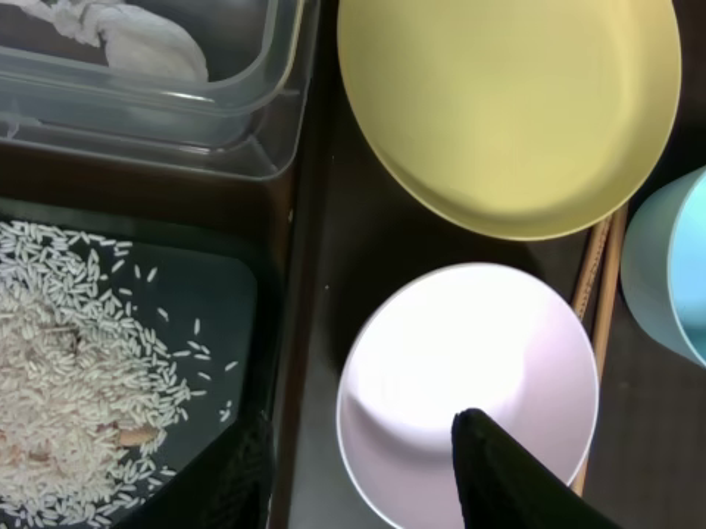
Determine if the white bowl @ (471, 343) is positioned left of the end effector. Answer yes or no.
no
remaining end effector advance to the white bowl?
approx. 13.2 cm
